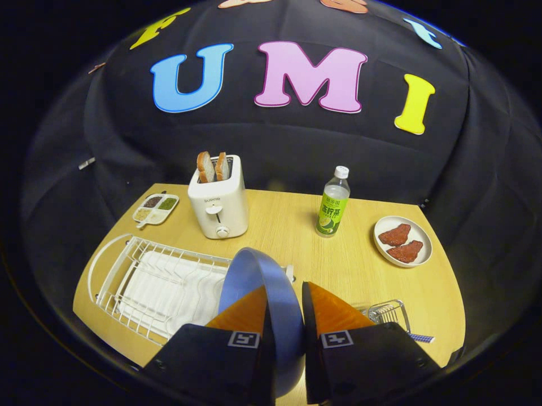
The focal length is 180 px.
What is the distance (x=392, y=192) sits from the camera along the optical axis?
694 mm

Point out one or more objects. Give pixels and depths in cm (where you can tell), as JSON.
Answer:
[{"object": "white plate", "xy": [403, 241], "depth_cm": 41.6}, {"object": "divided condiment dish", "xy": [155, 208], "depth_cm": 53.8}, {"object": "blue plate", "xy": [265, 282]}, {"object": "white toaster", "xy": [218, 203], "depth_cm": 38.0}, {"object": "wooden counter", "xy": [288, 225], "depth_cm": 50.6}, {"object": "small wire basket", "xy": [389, 313]}]

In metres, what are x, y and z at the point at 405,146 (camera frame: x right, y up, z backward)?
(0.512, 0.262, -0.548)

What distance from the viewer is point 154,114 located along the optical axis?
502 millimetres

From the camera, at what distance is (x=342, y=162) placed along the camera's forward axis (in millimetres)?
618

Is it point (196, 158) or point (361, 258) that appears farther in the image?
point (196, 158)

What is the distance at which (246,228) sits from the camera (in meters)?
0.473

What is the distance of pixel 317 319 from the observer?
8.1cm

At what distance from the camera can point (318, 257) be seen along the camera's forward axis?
1.359 ft

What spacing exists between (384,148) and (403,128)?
5.13 inches

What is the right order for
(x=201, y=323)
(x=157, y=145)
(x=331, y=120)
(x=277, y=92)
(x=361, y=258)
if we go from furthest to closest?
(x=157, y=145) > (x=331, y=120) > (x=277, y=92) > (x=361, y=258) > (x=201, y=323)

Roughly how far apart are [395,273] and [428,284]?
0.117 metres

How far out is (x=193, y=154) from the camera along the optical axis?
0.623 metres

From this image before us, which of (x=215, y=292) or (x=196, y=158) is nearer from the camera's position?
(x=215, y=292)

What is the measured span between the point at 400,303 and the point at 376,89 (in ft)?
2.219

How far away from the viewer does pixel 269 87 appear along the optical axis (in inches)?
17.87

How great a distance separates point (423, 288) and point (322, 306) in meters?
0.436

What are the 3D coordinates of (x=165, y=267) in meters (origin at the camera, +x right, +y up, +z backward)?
(-0.264, -0.174, -0.371)
